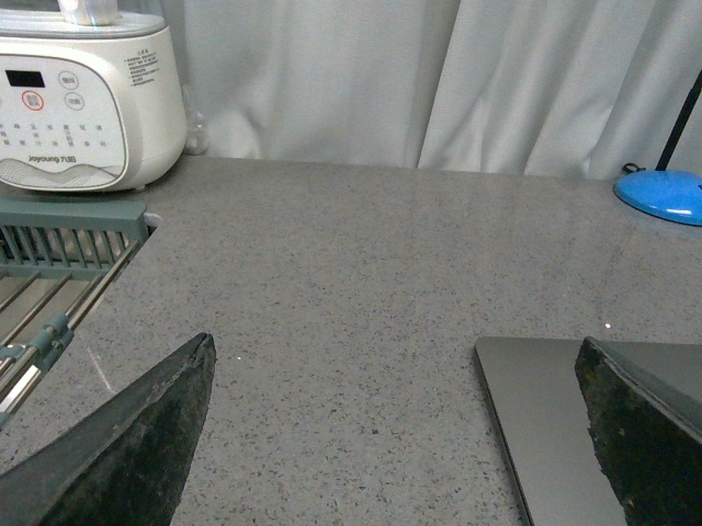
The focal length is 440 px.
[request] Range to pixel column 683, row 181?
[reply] The camera is separated from pixel column 683, row 181 by 57.8 centimetres.
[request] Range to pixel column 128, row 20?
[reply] The camera is separated from pixel column 128, row 20 by 46.4 centimetres.
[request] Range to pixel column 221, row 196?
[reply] The camera is separated from pixel column 221, row 196 by 52.9 centimetres.
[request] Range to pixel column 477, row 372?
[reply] The camera is separated from pixel column 477, row 372 by 31.4 centimetres.
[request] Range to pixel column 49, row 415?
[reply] The camera is separated from pixel column 49, row 415 by 26.6 centimetres.
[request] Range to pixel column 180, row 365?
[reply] The camera is separated from pixel column 180, row 365 by 8.3 centimetres.
